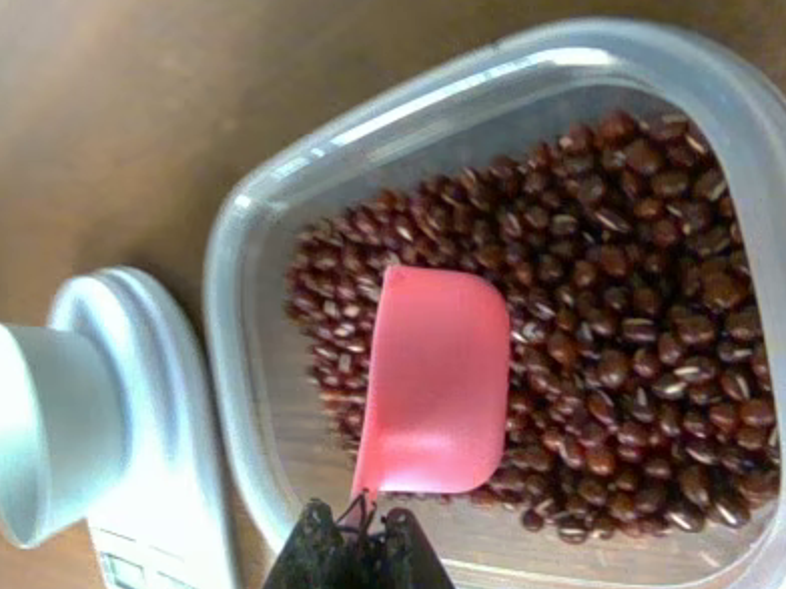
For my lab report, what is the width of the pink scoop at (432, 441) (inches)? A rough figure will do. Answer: Somewhere near 1 in.
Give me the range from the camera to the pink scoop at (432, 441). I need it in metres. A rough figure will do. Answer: Its depth is about 0.10 m.
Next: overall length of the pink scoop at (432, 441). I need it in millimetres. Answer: I'd guess 36 mm.
